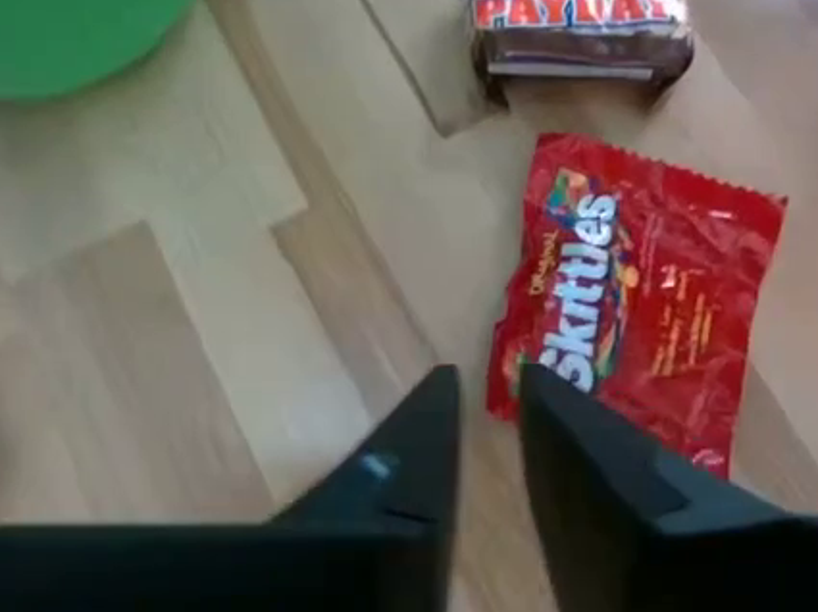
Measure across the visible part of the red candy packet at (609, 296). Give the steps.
Actual size ≈ 6.2 cm
Edges: (514, 275), (749, 327)
Size in pixels = √((749 − 514)² + (327 − 275)²) = 241 px
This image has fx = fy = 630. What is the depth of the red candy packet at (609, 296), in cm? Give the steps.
Distance from the camera = focal length × actual size ÷ size in pixels = 630 × 6.2 ÷ 241 = 16.2 cm
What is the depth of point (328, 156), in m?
0.184
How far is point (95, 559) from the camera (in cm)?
3.5
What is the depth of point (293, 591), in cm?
3.6
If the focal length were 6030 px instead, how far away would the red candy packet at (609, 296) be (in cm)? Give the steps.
Distance from the camera = focal length × actual size ÷ size in pixels = 6030 × 6.2 ÷ 241 = 155.1 cm
